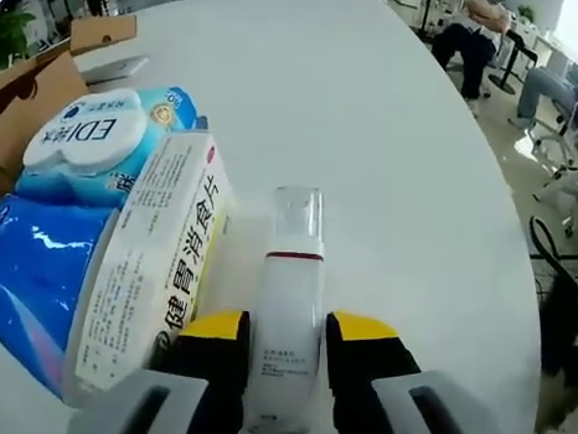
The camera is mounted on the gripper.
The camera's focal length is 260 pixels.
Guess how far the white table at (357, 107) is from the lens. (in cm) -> 22.6
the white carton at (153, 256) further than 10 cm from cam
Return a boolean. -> False
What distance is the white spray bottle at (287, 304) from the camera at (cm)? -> 10.3
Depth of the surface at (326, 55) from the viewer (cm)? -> 29.1
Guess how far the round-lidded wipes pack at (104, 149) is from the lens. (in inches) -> 4.5
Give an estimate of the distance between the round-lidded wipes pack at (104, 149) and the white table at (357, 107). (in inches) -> 8.3
